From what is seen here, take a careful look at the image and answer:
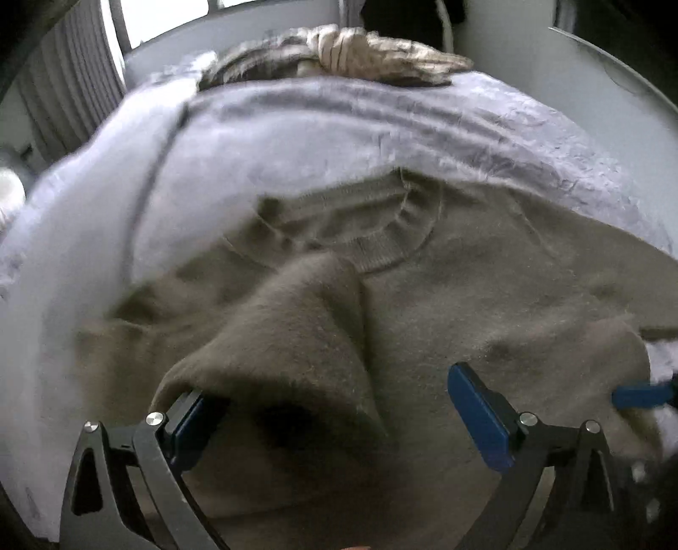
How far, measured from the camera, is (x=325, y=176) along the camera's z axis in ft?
0.73

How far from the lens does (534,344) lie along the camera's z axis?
139mm

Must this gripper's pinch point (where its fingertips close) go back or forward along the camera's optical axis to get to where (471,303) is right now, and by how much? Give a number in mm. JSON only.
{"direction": "forward", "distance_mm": 27}

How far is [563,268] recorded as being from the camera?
17.2 centimetres

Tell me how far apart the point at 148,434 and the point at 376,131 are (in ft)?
1.03

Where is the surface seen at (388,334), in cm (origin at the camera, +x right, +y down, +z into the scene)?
(2.7, 2.9, 14.9)

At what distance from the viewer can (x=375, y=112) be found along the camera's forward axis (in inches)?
10.87

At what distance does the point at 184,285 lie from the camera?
6.66 inches

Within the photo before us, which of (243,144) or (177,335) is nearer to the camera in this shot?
(177,335)

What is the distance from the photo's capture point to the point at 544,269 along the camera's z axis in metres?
0.17

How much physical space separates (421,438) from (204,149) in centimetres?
38.1

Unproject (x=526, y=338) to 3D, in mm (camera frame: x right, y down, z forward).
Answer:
(125, 37, 141)

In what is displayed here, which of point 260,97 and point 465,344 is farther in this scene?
point 260,97

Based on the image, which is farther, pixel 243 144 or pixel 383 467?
pixel 243 144

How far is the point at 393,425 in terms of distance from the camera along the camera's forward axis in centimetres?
12.1

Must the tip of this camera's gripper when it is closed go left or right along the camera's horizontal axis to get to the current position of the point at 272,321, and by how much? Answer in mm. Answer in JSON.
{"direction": "left", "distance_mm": 29}

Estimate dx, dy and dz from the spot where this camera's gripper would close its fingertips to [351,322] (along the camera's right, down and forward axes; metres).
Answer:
(0.005, -0.014, 0.007)

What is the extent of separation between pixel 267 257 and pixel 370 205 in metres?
0.09

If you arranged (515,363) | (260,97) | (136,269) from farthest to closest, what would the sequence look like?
(260,97) → (136,269) → (515,363)

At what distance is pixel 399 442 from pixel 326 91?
1.359 feet

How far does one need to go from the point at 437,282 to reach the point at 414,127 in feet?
0.69

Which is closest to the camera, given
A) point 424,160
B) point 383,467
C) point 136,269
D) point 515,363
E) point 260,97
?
point 383,467

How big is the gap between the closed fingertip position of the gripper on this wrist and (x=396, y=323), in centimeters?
4.1

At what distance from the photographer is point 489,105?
12.48 inches

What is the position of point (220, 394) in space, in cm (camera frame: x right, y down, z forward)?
(-4.5, 4.1, 8.3)

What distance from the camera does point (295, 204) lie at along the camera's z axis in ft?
0.68
